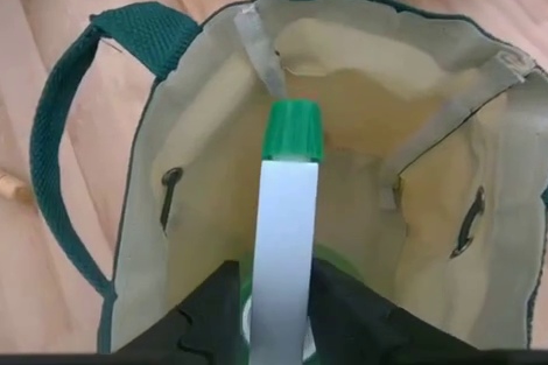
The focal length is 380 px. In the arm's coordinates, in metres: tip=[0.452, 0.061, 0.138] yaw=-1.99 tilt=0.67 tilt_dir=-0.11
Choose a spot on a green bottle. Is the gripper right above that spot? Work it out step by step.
Green bottle: pixel (285, 220)
Where the gripper would land: (275, 274)
Gap right in the image ≈ 0.005 m
Gap up in the image ≈ 0.011 m
Image right, in the arm's axes = (cos(yaw), sin(yaw)) = (cos(-1.99), sin(-1.99)) = (-0.407, -0.913)
Image up, in the arm's axes = (-sin(yaw), cos(yaw)) = (0.913, -0.407)
Move = gap right × image right + gap up × image up = 0.005 × (-0.407, -0.913) + 0.011 × (0.913, -0.407) = (0.008, -0.009) m
Target = tip + move = (0.452, 0.061) + (0.008, -0.009) = (0.460, 0.052) m
Length of the move = √(0.008² + (-0.009)²) = 0.012 m
Lined up (within 0.02 m)? 0.012 < 0.02, so yes
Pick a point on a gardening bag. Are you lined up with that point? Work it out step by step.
Gardening bag: pixel (336, 69)
Where the gripper would land: (275, 274)
Gap right in the image ≈ 0.023 m
Gap up in the image ≈ 0.084 m
Image right, in the arm's axes = (cos(yaw), sin(yaw)) = (cos(-1.99), sin(-1.99)) = (-0.407, -0.913)
Image up, in the arm's axes = (-sin(yaw), cos(yaw)) = (0.913, -0.407)
Move = gap right × image right + gap up × image up = 0.023 × (-0.407, -0.913) + 0.084 × (0.913, -0.407) = (0.067, -0.055) m
Target = tip + move = (0.452, 0.061) + (0.067, -0.055) = (0.519, 0.006) m
Length of the move = √(0.067² + (-0.055)²) = 0.087 m
Lined up (within 0.02 m)? 0.087 ≥ 0.02, so no
